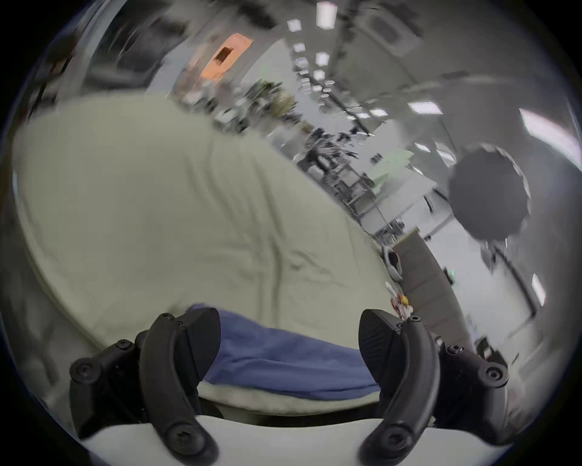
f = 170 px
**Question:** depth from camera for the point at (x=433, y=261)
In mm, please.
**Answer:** 964 millimetres

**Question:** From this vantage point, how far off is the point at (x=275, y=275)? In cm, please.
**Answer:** 34.6 centimetres

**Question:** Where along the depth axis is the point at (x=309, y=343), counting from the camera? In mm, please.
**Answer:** 283 millimetres

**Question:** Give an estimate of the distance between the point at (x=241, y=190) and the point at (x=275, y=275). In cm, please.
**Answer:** 25.7 centimetres

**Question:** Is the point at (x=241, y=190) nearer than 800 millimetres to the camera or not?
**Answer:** Yes

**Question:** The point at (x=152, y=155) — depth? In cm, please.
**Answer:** 29.1 centimetres

